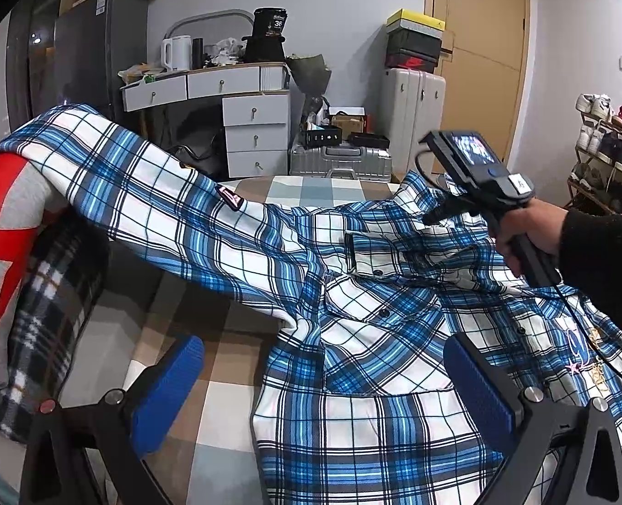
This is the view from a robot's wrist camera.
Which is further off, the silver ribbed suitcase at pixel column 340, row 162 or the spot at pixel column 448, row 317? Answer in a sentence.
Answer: The silver ribbed suitcase at pixel column 340, row 162 lies farther out.
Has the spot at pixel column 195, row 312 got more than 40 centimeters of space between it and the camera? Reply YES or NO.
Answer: NO
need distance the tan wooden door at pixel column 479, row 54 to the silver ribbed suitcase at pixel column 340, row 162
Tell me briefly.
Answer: Estimated: 138.8 centimeters.
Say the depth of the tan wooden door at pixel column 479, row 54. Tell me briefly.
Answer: Depth: 128.9 centimeters.
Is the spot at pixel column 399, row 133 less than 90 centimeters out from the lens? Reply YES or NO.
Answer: NO
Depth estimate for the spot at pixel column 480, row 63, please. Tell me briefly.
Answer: Roughly 132.7 centimeters from the viewpoint.
